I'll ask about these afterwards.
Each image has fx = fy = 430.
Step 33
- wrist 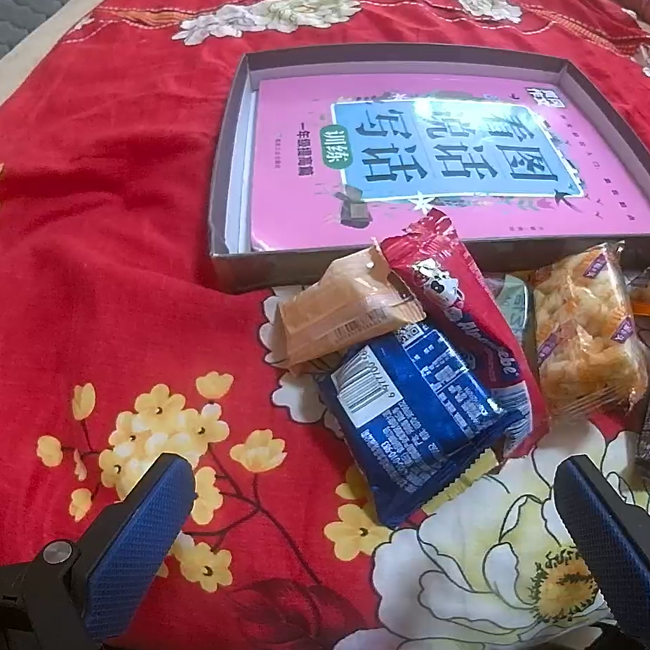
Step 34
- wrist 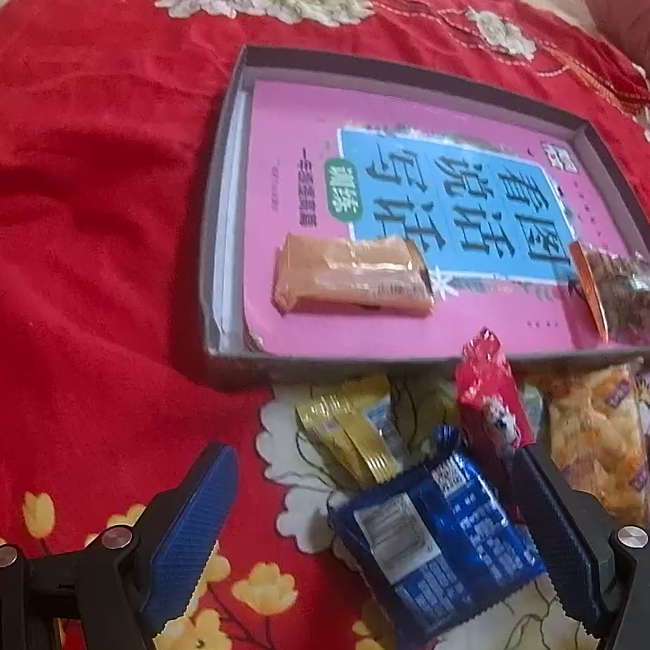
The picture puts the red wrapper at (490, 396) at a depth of 144 millimeters.
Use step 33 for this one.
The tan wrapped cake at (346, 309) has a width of 32 millimeters.
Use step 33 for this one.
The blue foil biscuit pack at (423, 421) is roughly 56 millimeters across.
